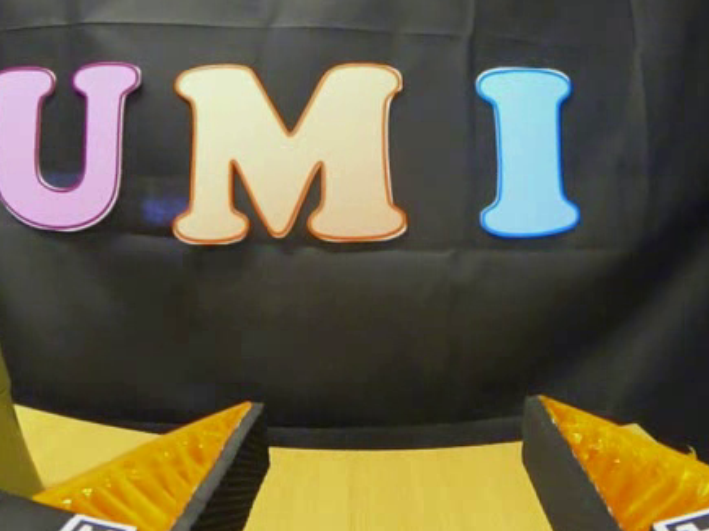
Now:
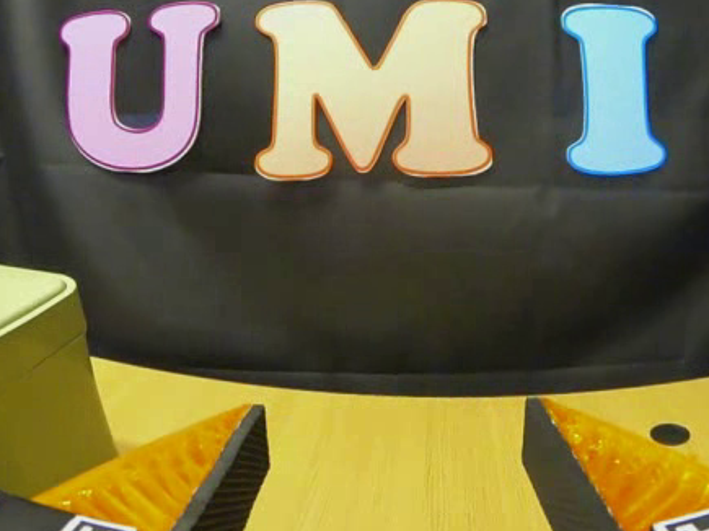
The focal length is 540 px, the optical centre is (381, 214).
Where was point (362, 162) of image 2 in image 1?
[278, 227]
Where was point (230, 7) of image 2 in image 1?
[151, 69]
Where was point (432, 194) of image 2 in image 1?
[348, 258]
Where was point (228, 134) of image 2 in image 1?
[149, 195]
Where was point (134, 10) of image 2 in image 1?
[59, 68]
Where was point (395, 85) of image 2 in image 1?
[310, 151]
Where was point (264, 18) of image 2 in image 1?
[184, 82]
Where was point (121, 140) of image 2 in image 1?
[45, 199]
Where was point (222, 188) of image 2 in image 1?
[143, 249]
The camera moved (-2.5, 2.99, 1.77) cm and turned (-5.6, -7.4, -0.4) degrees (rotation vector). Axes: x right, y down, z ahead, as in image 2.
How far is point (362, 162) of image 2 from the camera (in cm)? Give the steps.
In image 1: (278, 227)
Lens distortion: too large to triangulate
Depth ~ 82.2 cm
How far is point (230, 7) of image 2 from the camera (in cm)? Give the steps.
In image 1: (151, 69)
Lens distortion: too large to triangulate
Depth ~ 80.1 cm
